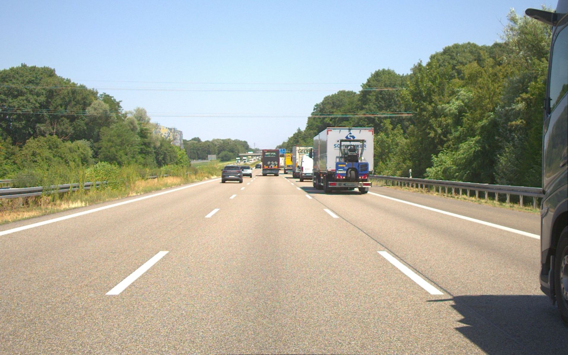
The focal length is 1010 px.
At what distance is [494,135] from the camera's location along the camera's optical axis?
54.1m

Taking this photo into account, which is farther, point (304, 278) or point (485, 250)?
point (485, 250)

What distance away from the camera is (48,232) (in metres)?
22.5

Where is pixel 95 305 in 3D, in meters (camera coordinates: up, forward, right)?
(-1.42, 11.04, -2.03)

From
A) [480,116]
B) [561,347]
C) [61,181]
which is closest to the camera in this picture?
[561,347]

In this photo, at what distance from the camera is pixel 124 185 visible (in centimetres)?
4993

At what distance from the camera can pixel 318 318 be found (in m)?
10.2

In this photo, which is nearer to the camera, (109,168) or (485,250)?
(485,250)

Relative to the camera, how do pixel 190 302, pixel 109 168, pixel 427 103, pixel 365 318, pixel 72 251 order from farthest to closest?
pixel 427 103, pixel 109 168, pixel 72 251, pixel 190 302, pixel 365 318

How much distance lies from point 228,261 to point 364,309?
561 cm

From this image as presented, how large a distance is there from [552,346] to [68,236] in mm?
14598

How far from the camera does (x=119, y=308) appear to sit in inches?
423

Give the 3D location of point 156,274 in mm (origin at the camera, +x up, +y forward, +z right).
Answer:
(-1395, 14194, -1766)

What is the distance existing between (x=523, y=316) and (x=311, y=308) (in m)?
2.22

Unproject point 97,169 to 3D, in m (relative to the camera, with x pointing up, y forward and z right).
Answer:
(0.24, 49.38, -8.99)

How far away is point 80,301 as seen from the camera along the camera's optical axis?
37.2ft

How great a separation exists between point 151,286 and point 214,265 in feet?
9.18

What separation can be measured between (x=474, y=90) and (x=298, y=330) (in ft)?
184

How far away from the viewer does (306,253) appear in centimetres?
1769

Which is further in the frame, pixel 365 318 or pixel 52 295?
pixel 52 295

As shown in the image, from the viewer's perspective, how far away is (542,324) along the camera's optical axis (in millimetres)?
9835

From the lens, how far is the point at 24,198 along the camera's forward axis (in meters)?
34.2

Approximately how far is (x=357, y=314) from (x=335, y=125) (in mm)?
43437
